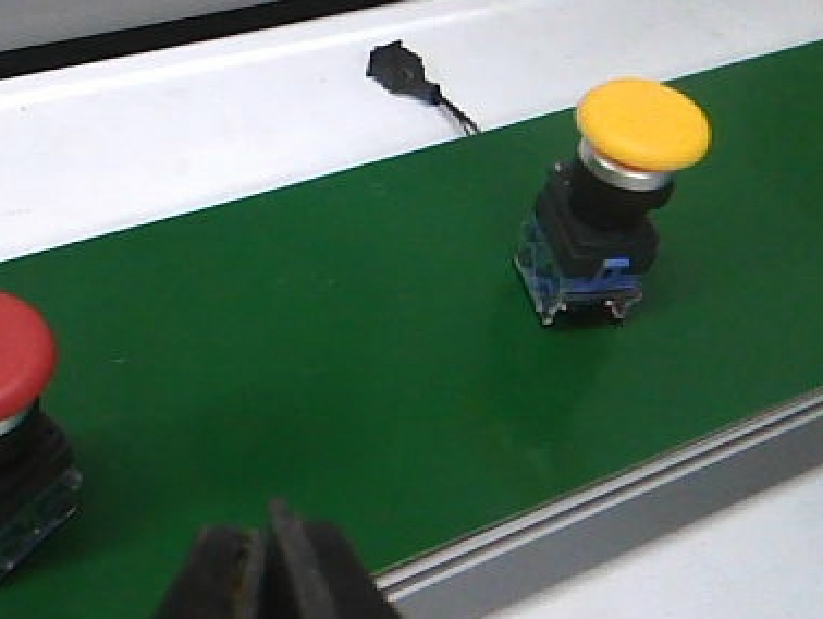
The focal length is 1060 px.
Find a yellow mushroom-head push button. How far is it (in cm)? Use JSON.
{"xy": [591, 240], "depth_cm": 31.9}
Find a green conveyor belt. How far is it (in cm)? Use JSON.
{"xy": [329, 345], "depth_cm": 33.8}
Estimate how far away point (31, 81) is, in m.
0.514
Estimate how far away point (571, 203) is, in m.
0.324
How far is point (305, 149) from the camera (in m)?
0.503
